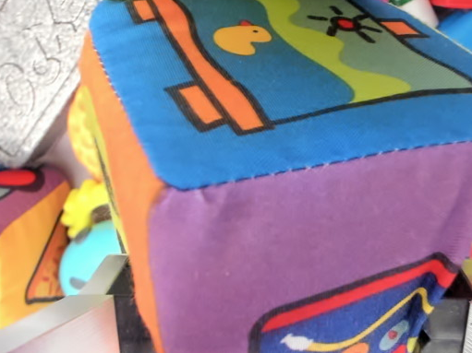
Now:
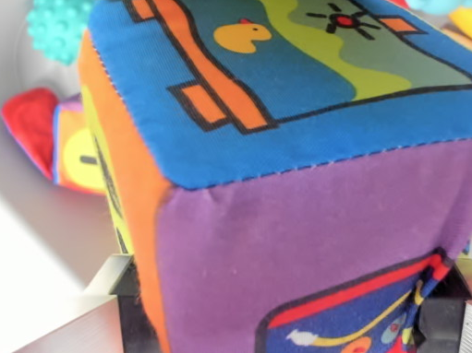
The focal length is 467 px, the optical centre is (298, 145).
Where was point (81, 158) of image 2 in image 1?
out of view
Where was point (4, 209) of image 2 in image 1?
out of view
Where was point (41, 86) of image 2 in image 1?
out of view
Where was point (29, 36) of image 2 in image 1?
out of view
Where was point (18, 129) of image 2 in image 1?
out of view
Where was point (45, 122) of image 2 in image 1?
out of view
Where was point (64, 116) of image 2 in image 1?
out of view
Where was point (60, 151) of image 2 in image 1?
out of view
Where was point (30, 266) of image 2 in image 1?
out of view
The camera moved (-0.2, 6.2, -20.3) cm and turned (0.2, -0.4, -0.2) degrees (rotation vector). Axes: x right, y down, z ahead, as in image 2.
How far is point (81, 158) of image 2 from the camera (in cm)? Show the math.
Match in image 1: out of view, so can't triangulate
Depth ≈ 40.2 cm
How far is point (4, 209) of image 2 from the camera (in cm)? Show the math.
Match in image 1: out of view, so can't triangulate
Depth ≈ 39.3 cm
